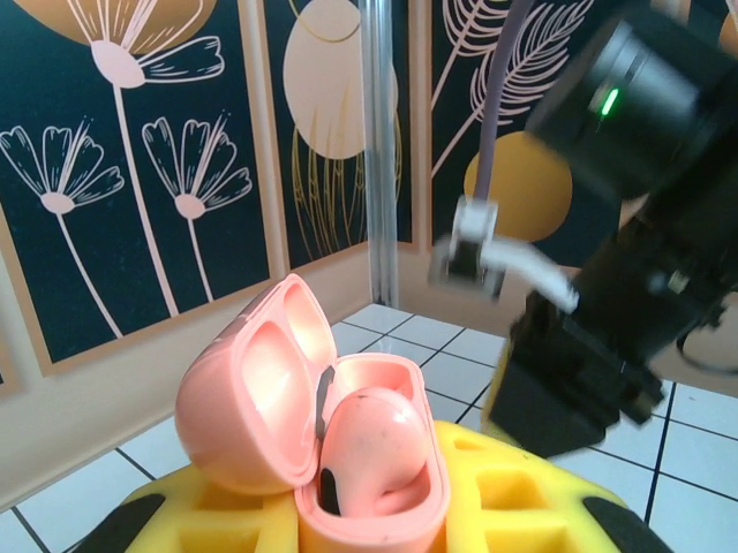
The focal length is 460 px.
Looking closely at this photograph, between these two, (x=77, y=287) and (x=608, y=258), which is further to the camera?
(x=77, y=287)

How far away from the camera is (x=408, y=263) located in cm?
90.2

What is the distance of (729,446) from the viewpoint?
0.482 m

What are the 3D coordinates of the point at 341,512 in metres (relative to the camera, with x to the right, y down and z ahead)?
(-0.004, 0.034, 0.066)

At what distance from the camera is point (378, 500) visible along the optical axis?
0.067 meters

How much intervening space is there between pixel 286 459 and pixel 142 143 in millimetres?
548

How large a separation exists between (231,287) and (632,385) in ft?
1.798

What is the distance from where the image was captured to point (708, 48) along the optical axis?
18.0cm

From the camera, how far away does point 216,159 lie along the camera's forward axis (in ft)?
1.966

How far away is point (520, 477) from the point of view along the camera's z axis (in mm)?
70

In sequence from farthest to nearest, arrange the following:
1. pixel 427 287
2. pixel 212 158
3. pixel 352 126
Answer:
pixel 427 287
pixel 352 126
pixel 212 158

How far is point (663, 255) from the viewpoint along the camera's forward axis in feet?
0.681

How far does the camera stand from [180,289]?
0.589 m

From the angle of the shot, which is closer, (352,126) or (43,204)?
(43,204)

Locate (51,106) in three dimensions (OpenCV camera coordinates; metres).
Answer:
(-0.309, -0.169, 0.443)

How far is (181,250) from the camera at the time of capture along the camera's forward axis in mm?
581

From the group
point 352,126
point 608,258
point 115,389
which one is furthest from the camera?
point 352,126

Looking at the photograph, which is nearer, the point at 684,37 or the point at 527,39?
the point at 684,37

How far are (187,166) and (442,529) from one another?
58.6cm

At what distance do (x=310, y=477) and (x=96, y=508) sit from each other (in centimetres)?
49.0

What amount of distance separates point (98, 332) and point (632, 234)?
1.742ft

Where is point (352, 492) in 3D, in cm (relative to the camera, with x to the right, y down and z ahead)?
(-0.2, 3.1, 6.6)

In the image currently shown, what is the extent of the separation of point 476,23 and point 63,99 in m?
0.568
